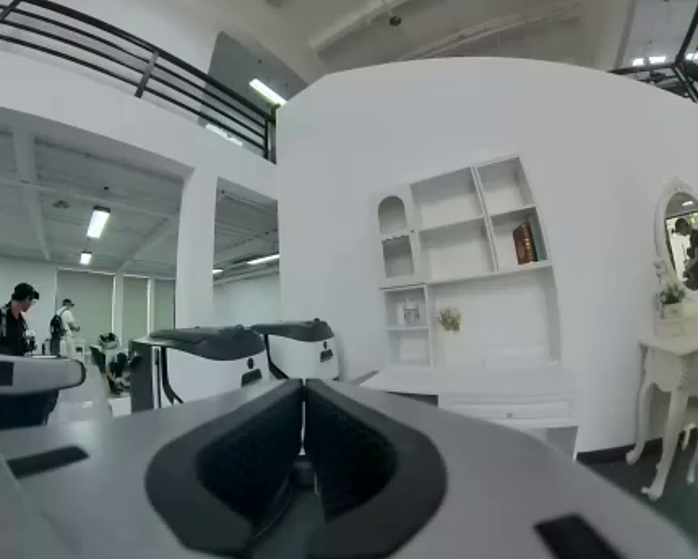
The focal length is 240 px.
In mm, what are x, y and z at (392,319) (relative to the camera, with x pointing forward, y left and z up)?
(1678, -292, -269)

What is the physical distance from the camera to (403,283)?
60.14 inches

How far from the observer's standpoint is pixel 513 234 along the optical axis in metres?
1.43

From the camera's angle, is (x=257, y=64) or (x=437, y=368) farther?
(x=257, y=64)

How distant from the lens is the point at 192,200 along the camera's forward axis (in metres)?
1.65

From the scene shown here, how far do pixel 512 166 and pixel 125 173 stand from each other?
3.33 meters

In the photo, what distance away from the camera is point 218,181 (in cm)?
193.7

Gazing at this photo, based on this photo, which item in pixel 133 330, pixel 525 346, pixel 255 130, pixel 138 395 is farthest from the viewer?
pixel 133 330

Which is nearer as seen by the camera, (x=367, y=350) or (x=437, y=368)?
(x=437, y=368)

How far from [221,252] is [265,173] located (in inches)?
122.24

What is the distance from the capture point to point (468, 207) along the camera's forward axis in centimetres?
159.3

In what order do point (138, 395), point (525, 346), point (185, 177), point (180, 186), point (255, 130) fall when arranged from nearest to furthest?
point (138, 395) → point (525, 346) → point (185, 177) → point (180, 186) → point (255, 130)

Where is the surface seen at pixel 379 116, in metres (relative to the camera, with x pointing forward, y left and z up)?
(1.944, -0.314, 1.441)

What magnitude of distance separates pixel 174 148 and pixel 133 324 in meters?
4.92

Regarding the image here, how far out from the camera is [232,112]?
233.0 centimetres

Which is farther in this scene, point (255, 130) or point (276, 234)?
point (276, 234)

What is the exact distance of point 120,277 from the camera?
4.12 m

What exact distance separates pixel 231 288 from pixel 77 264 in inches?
149.74

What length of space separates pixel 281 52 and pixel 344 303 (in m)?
4.28

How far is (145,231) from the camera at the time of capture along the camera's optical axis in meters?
3.11

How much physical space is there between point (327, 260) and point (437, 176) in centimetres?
111.4

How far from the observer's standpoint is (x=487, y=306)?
4.953 feet

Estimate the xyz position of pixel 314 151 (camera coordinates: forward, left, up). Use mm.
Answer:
(2299, 327, 1306)
